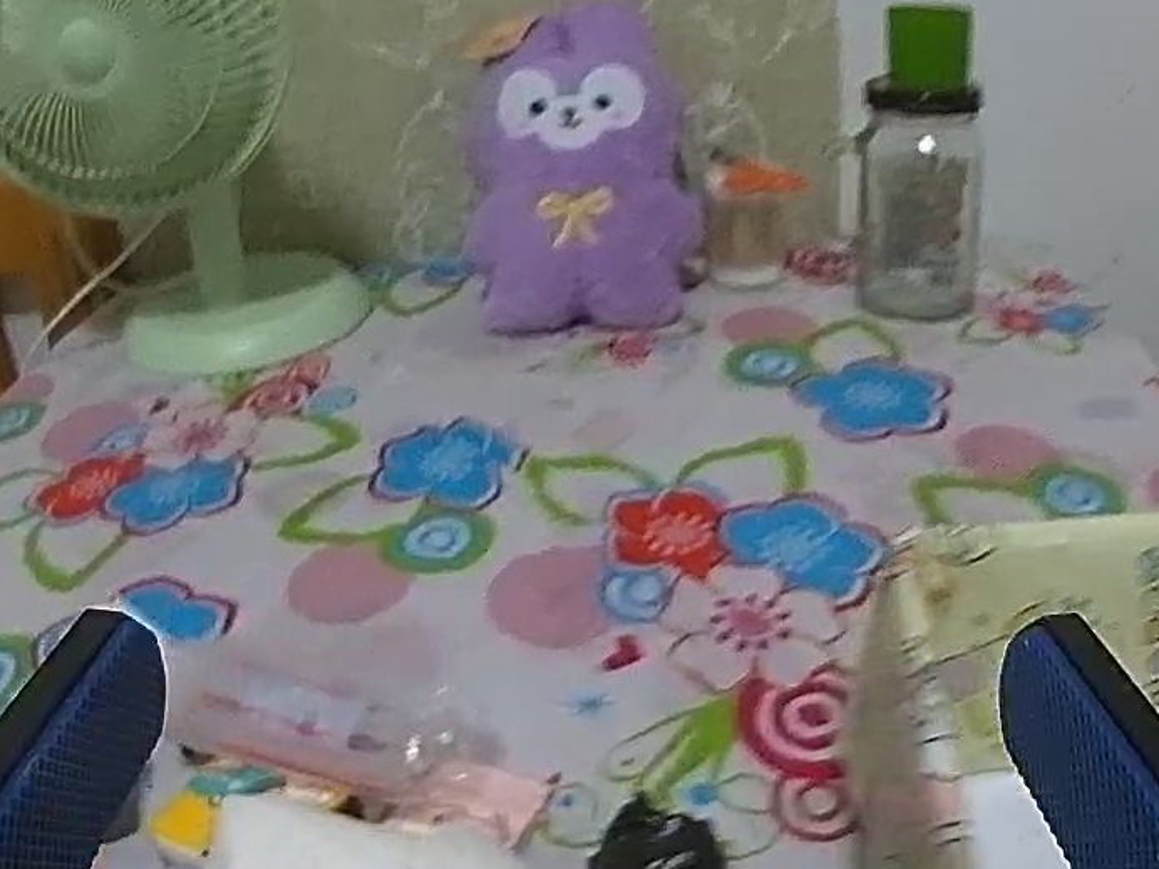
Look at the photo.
Does the purple plush toy measure less than 6.9 inches from side to side?
=> Yes.
Please report the distance between the lens and the purple plush toy.
=> 24.2 inches.
Give an estimate of the distance between the green fan seen at x=108, y=2 and the purple plush toy seen at x=583, y=221.
=> 11.9 inches.
Work out how far the green fan is from the camera's viewpoint.
=> 19.0 inches.
